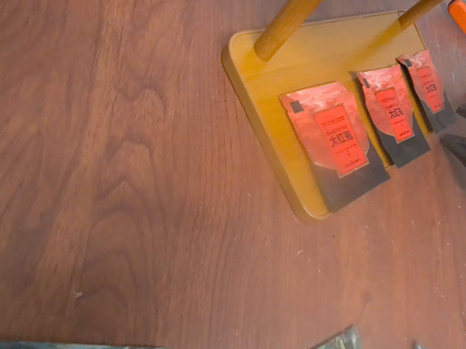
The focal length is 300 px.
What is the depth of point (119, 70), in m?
0.174
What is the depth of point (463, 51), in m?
0.474
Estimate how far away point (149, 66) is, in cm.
18.4
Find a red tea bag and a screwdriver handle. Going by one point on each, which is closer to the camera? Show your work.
Red tea bag: pixel (386, 98), depth ≈ 29.4 cm
Screwdriver handle: pixel (458, 11), depth ≈ 45.9 cm
Comparison: 29.4 < 45.9
Closer: red tea bag
